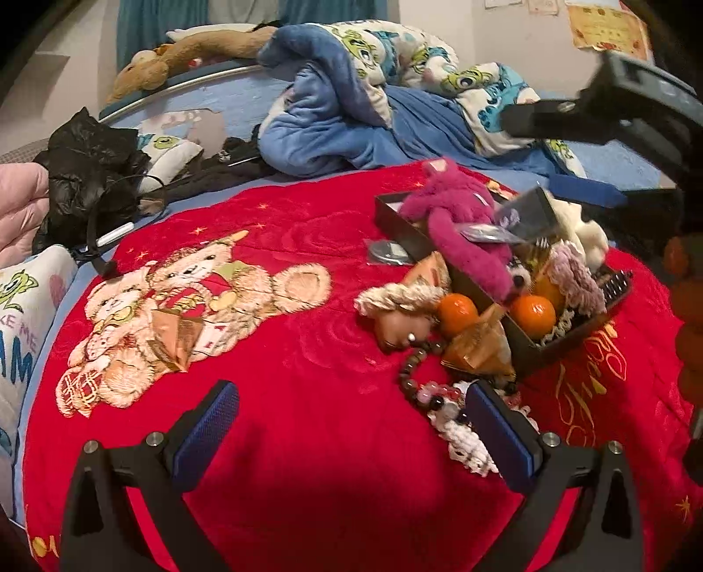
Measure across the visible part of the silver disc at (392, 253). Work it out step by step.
Real size ≈ 4.9 cm
Edge pixels: (367, 250), (408, 255)
Apparent size = sqrt((408 - 367)^2 + (255 - 250)^2) = 41 px
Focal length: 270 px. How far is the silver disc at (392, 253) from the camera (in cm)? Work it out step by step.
Distance from the camera = focal length * real size / apparent size = 270 * 4.9 / 41 = 32.3 cm
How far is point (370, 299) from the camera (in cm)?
19.6
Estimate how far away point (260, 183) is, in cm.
71.8
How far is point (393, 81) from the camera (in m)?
0.773
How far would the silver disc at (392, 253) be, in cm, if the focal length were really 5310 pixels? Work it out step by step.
Distance from the camera = focal length * real size / apparent size = 5310 * 4.9 / 41 = 634.6 cm
